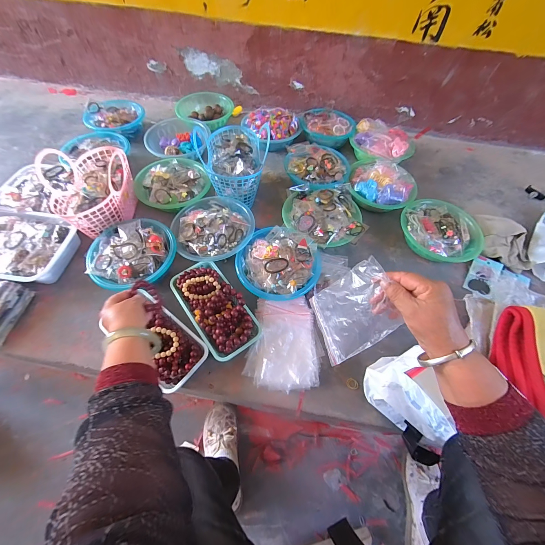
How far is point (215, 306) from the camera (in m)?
0.60
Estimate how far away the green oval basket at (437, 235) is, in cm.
80.9
